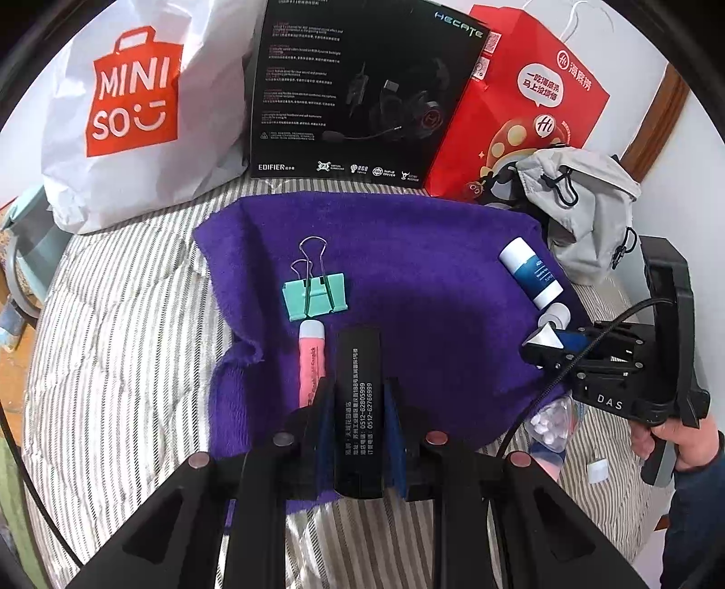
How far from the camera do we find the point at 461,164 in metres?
0.280

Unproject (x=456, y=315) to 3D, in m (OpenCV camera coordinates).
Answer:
(0.083, 0.001, 0.223)

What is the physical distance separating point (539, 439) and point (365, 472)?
152 millimetres

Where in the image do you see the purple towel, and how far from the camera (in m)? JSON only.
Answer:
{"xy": [417, 254], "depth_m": 0.250}

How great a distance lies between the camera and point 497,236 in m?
0.287

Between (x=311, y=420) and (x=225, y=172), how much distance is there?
0.869 ft

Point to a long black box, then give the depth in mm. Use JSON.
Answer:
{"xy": [358, 399], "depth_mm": 115}

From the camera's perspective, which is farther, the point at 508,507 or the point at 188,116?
the point at 188,116

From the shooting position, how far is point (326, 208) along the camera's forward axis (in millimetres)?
220

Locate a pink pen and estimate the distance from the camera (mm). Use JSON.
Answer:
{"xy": [311, 363], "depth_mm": 163}

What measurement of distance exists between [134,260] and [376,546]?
0.290 m

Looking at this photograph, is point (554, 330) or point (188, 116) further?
point (554, 330)

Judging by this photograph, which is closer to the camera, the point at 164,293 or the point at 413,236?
the point at 164,293

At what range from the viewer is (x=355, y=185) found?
299 millimetres

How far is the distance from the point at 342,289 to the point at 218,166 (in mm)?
185

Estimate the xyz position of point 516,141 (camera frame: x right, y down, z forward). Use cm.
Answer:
(18.8, -20.5, 24.2)

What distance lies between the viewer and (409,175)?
30.5cm

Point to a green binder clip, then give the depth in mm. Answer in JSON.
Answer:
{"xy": [315, 297], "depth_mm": 187}

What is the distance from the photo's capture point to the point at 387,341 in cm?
19.6

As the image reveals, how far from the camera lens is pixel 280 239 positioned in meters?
0.211

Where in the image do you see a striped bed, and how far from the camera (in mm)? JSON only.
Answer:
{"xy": [127, 326], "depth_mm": 158}

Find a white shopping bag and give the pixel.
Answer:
(131, 109)

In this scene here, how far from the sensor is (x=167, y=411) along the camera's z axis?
14.0cm
